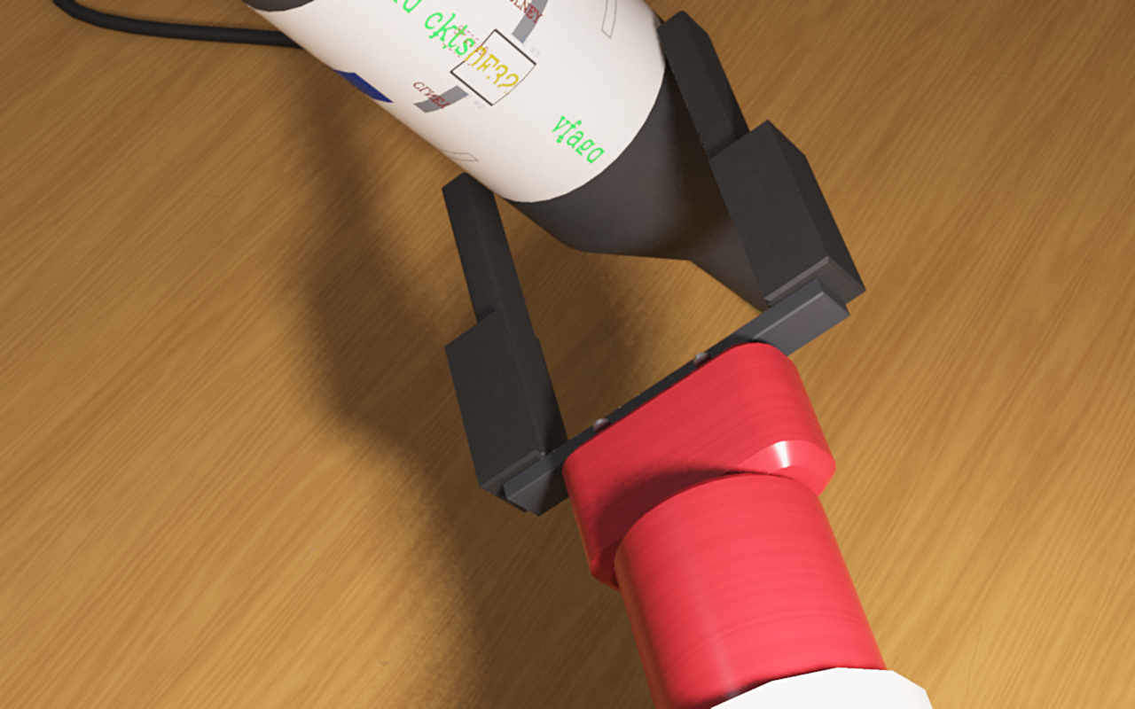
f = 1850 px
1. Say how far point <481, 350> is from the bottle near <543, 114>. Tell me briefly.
The real-world distance between point <481, 350> and the bottle near <543, 114> is approximately 0.071 metres.
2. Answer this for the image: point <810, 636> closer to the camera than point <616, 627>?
yep
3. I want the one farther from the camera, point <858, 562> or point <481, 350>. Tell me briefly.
Between point <858, 562> and point <481, 350>, the object deeper in the scene is point <858, 562>.
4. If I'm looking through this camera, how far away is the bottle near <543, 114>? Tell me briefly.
Measured from the camera, the bottle near <543, 114> is 0.538 metres away.
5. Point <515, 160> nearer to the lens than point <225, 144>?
yep
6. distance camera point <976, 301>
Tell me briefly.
Point <976, 301> lies at roughly 0.715 metres from the camera.
